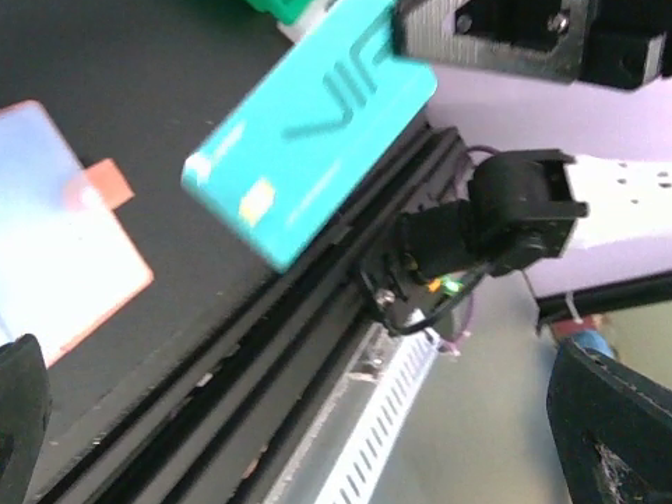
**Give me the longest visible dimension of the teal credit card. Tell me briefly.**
I'd put the teal credit card at 7.6 cm.

